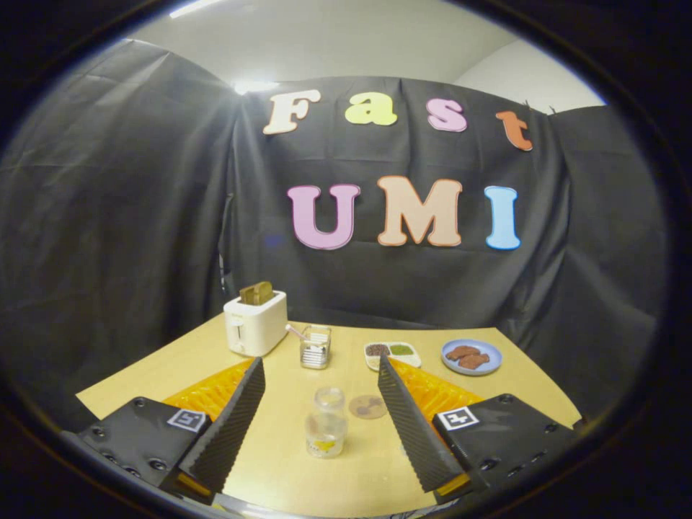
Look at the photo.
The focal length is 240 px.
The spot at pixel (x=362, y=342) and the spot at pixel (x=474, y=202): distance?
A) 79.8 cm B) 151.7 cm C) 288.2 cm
A

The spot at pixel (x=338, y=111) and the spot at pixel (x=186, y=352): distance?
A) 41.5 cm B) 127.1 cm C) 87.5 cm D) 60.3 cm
B

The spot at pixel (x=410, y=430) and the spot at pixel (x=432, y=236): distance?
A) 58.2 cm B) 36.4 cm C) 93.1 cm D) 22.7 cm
C

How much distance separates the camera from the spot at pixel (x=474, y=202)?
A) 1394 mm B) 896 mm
B

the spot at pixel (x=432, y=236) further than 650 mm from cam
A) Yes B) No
A

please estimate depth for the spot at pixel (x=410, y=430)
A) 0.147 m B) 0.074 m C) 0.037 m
B

